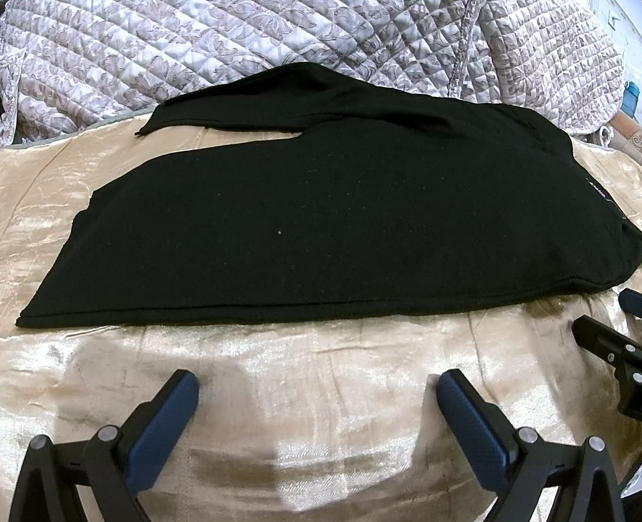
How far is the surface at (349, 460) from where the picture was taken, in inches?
approx. 3.3 in
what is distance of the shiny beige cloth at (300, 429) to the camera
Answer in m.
approx. 0.091 m
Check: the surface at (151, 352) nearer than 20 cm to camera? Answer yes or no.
yes
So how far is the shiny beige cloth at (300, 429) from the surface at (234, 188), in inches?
approx. 5.8 in
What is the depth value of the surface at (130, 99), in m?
approx. 0.309 m
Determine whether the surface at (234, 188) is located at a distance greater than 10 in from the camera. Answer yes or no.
no
